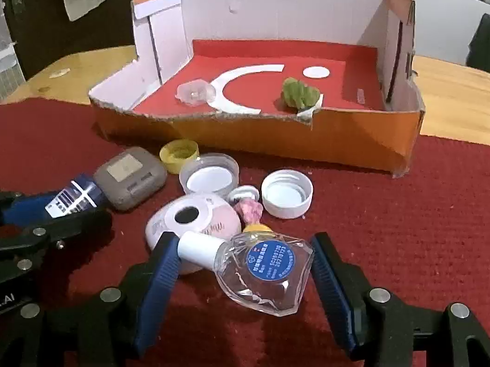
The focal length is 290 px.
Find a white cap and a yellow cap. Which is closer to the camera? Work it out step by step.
White cap: pixel (199, 249), depth ~ 10.8 cm
Yellow cap: pixel (176, 153), depth ~ 22.5 cm
Depths: 10.8 < 22.5
Answer: white cap
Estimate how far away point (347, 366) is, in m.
0.102
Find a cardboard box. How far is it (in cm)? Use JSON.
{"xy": [171, 22], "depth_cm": 34.0}
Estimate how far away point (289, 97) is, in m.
0.251
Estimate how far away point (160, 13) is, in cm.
31.1
